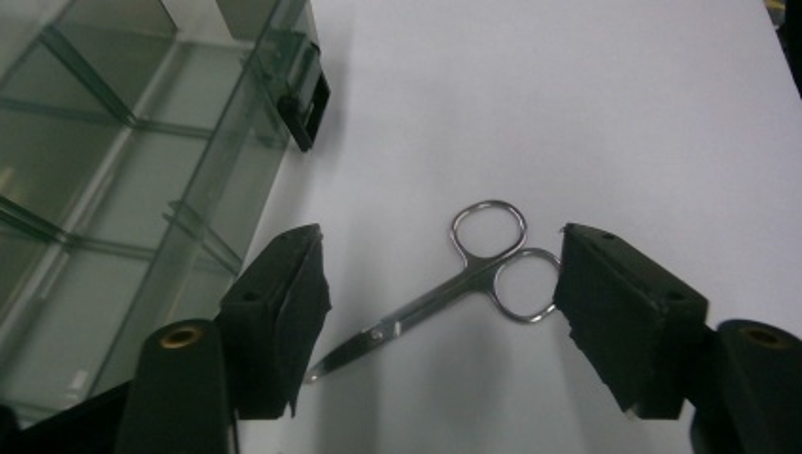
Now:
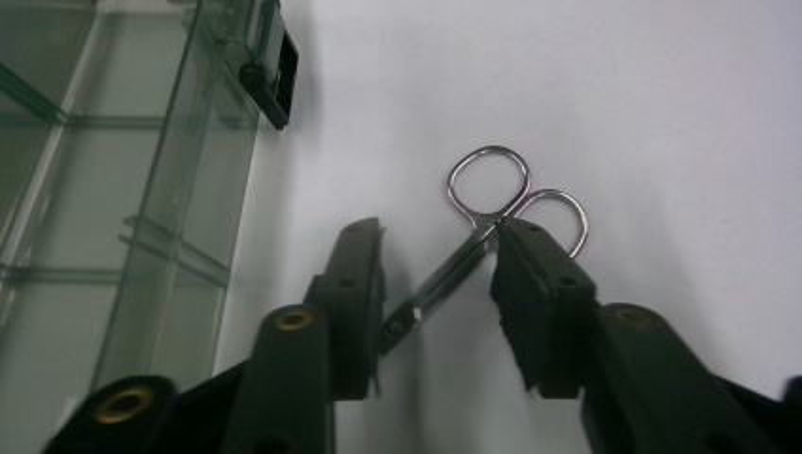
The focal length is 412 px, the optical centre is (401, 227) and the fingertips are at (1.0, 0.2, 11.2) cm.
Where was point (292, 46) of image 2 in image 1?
[325, 85]
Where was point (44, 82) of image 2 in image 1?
[124, 90]
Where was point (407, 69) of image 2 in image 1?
[423, 116]
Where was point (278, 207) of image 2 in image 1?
[293, 216]
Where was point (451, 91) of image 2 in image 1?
[461, 143]
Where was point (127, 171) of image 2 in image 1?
[175, 169]
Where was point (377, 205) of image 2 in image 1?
[375, 227]
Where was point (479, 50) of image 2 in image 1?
[487, 106]
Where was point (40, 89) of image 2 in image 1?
[120, 96]
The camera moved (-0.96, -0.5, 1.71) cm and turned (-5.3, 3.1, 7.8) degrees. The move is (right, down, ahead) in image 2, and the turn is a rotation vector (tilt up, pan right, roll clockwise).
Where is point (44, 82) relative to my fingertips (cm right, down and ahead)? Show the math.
Match in image 1: (124, 90)
Lens distortion: small, but there's too little parallax to triangulate reliably
Depth by eye ≈ 12.2 cm
Right of the camera ≈ -10.7 cm
Down from the camera ≈ -4.4 cm
From the fingertips = (right, down, depth) - fingertips = (-10.7, -4.4, 12.2) - (1.0, 0.2, 11.2) = (-11.7, -4.6, 1.0) cm
Would closing now pinch that exact spot? no
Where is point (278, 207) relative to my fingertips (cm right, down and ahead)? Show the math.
Match in image 1: (293, 216)
Lens distortion: small
With the camera's turn undone = (293, 216) rotated by (5.3, -3.1, -7.8) degrees = (265, 194)
Disparity in x = 265 - 278 = -13 px
Pixels from centre = 265 - 401 = -136 px
Depth = (focal length * move right - pixels from centre * move ahead) / disparity = (412 * (-0.96) - (-136) * 1.71) / (-13) = (-395.52 - (-232.56)) / (-13) = -162.96 / (-13) = 12.5 cm
Right of the camera = (x - centre x) * depth / focal length = (278 - 401) * 12.5 / 412 = -3.7 cm
Down from the camera = (y - centre y) * depth / focal length = (207 - 227) * 12.5 / 412 = -0.6 cm
From the fingertips = (right, down, depth) - fingertips = (-3.7, -0.6, 12.5) - (1.0, 0.2, 11.2) = (-4.7, -0.8, 1.3) cm
Would closing now pinch that exact spot? no
